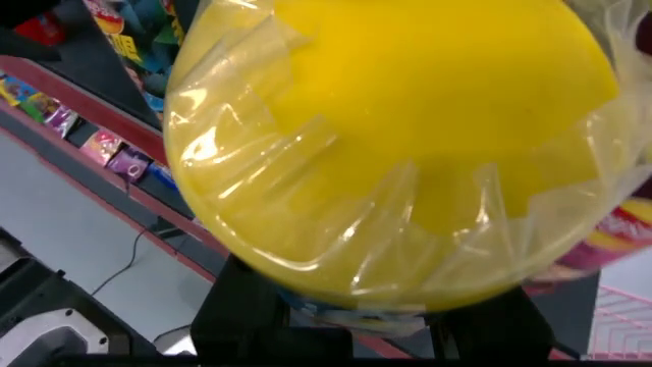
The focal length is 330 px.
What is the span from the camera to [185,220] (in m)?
0.814

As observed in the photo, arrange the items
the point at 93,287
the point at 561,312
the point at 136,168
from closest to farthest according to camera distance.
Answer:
the point at 561,312
the point at 136,168
the point at 93,287

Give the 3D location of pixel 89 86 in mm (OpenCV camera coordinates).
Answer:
(-323, -135, 474)

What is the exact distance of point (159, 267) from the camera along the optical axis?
4.141 feet

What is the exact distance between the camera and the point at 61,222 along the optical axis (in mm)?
1373

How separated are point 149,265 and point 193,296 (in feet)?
0.720

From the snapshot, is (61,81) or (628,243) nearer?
(628,243)

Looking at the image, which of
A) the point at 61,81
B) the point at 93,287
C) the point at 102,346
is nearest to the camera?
the point at 102,346

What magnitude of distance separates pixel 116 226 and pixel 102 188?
17.5 centimetres

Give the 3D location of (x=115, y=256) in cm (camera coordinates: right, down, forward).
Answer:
(-78.1, 28.0, 129.0)

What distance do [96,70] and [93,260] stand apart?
1069 millimetres

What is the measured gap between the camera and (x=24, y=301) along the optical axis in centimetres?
41.0

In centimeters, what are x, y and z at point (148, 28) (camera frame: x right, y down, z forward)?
(-14.8, -13.3, 29.0)

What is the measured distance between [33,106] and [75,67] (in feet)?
2.217

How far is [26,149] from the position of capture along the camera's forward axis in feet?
5.099

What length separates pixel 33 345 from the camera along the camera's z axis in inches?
14.74

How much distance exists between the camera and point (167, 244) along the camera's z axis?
1.250 metres

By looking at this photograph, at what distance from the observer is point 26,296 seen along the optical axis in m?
0.414

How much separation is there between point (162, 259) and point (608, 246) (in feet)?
4.432

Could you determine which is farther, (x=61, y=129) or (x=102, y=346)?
(x=61, y=129)

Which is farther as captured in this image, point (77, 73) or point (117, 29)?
point (77, 73)

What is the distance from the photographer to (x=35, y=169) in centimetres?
150.4

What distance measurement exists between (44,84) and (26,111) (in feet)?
2.057
